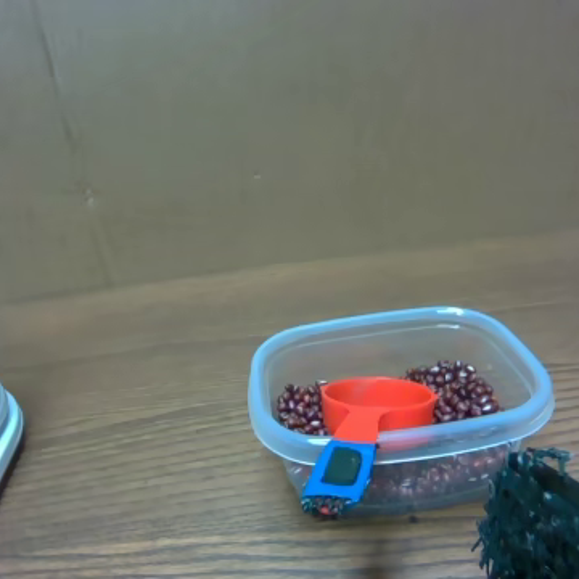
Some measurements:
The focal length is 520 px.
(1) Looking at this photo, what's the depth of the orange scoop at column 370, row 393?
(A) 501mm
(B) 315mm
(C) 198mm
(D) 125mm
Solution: B
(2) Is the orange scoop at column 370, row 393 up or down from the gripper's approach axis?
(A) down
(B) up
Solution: A
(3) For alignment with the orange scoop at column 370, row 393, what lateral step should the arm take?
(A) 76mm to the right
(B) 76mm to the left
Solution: A
